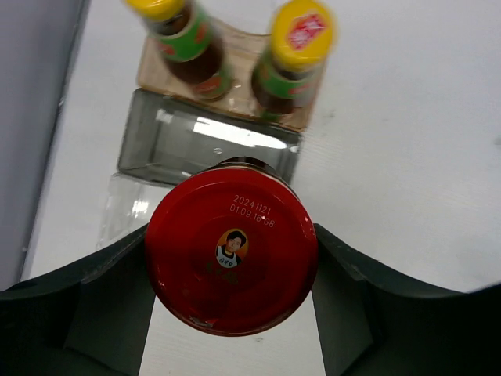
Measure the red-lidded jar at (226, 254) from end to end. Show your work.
Physical size ≈ 6.4 cm
Endpoints: (155, 290), (307, 214)
Size in pixels = √((307 − 155)² + (290 − 214)²) = 170 px
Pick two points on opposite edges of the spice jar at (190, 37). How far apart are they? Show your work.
Physical size ≈ 4.2 cm
Endpoints: (162, 55), (212, 24)
Size in pixels = √((212 − 162)² + (55 − 24)²) = 59 px
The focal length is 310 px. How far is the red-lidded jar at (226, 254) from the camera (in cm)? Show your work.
Distance = focal length × physical size ÷ size in pixels = 310 × 6.4 ÷ 170 = 11.7 cm
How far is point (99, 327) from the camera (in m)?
0.08
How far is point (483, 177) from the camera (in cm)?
34.6
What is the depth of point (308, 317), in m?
0.36
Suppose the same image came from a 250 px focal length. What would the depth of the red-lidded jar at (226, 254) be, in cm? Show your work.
Distance = focal length × physical size ÷ size in pixels = 250 × 6.4 ÷ 170 = 9.4 cm
